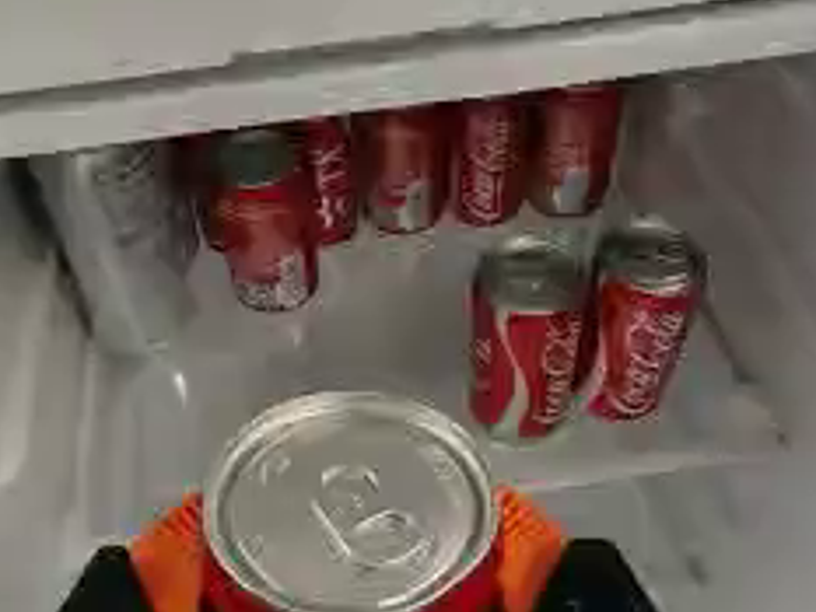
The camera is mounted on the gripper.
Query: Quick check: width of the red drink can at x=646, y=260?
Result: 1.8 in
